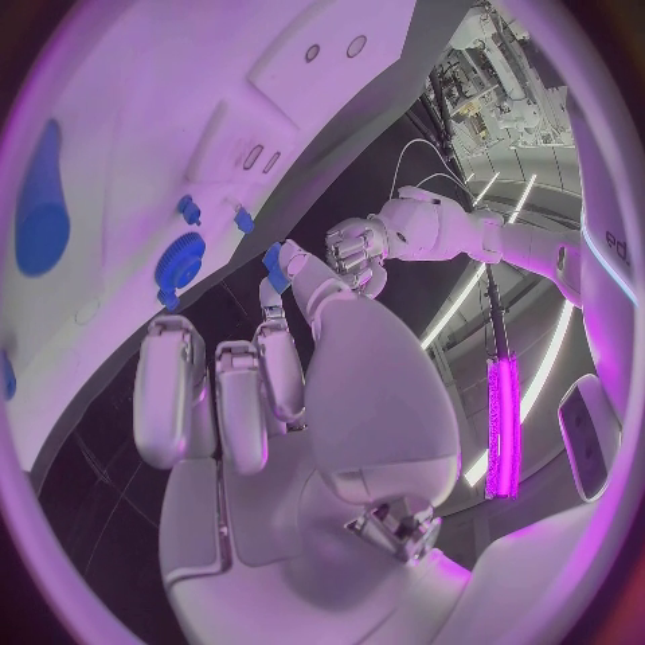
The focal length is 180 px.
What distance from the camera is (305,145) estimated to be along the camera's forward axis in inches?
7.90

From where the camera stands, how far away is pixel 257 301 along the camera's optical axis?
2.952ft

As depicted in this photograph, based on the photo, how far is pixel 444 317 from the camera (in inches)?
81.61

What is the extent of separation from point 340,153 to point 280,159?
25.7cm

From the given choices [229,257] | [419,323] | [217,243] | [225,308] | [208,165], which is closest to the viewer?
[208,165]

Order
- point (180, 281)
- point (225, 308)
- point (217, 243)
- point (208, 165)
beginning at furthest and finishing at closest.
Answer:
point (225, 308)
point (217, 243)
point (180, 281)
point (208, 165)

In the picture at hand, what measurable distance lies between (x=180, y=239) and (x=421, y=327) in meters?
1.43

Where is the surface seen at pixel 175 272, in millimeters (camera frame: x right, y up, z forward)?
(-136, 39, 140)

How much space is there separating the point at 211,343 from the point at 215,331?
52 millimetres

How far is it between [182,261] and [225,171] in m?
0.08

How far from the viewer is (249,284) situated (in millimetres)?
875

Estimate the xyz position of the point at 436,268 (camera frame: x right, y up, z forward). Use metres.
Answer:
(0.873, 0.321, 1.138)

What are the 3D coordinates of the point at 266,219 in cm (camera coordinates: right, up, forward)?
(-10.2, 16.7, 33.6)

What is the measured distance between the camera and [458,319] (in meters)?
2.68

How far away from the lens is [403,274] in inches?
43.14

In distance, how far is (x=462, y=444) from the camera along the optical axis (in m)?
1.48

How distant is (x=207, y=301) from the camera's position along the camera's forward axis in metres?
0.75

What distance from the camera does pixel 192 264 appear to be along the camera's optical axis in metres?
0.15

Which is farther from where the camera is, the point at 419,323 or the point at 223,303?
the point at 419,323

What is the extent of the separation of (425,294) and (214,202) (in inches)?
53.83

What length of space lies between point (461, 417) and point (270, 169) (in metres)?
2.57

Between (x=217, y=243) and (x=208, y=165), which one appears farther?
(x=217, y=243)
